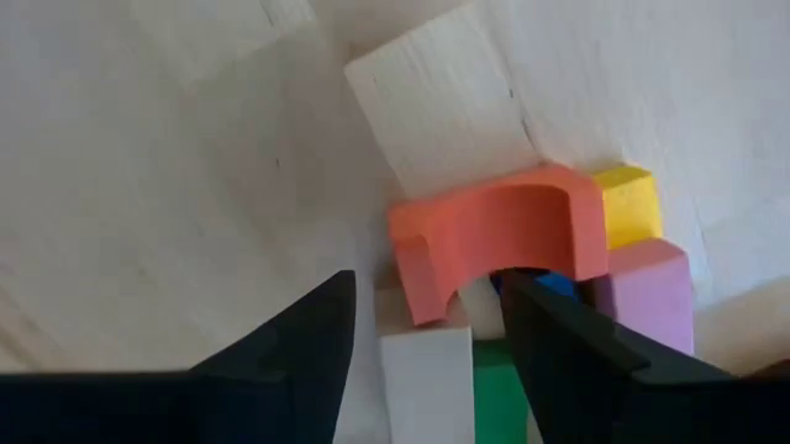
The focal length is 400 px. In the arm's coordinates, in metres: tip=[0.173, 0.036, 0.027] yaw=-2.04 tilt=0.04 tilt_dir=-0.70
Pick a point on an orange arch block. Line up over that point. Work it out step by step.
Orange arch block: at (495, 234)
Going straight down, the gripper lands at: (429, 272)
Offset right in the image ~ 0.022 m
Offset up in the image ~ 0.007 m
Image right, in the arm's axes = (cos(yaw), sin(yaw)) = (cos(-2.04), sin(-2.04)) = (-0.452, -0.892)
Image up, in the arm's axes = (-sin(yaw), cos(yaw)) = (0.892, -0.452)
Move = offset right * image right + offset up * image up = 0.022 * (-0.452, -0.892) + 0.007 * (0.892, -0.452) = (-0.004, -0.023) m
New position = tip + move = (0.173, 0.036) + (-0.004, -0.023) = (0.169, 0.013) m
Length of the move = sqrt((-0.004)**2 + (-0.023)**2) = 0.023 m
Lined up before the move (within 0.02 m)? 0.023 >= 0.02, so no
